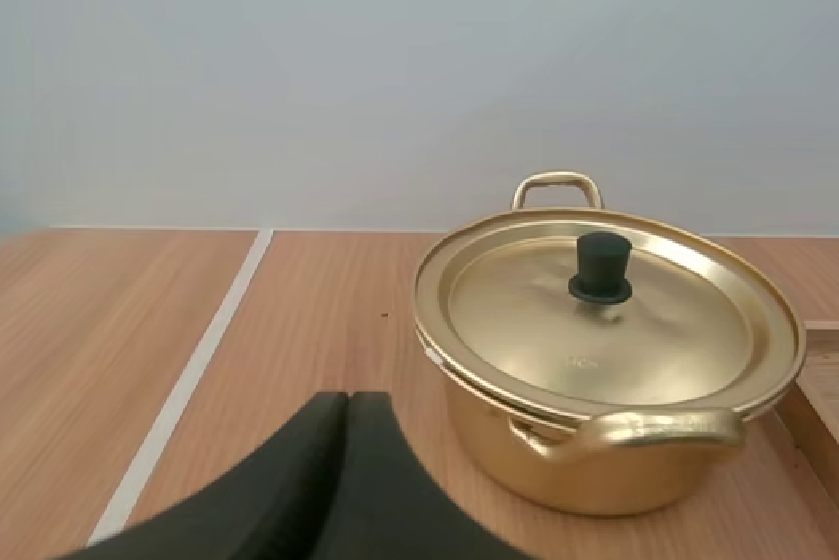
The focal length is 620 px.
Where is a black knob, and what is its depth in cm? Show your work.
Position in the image: (600, 281)
Endpoints: (600, 232), (600, 303)
Span in pixels = 303 - 232 = 71 px
True span ~ 3.2 cm
Depth = focal length * true span / span in pixels = 620 * 3.2 / 71 = 27.9 cm
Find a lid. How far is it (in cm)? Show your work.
Position in the image: (578, 313)
Endpoints: (443, 237), (767, 403)
Span in pixels = sqrt((767 - 443)**2 + (403 - 237)**2) = 364 px
True span ~ 16.6 cm
Depth = focal length * true span / span in pixels = 620 * 16.6 / 364 = 28.3 cm
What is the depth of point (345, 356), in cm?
36.1
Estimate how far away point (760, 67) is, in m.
0.42
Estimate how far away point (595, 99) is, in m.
0.44
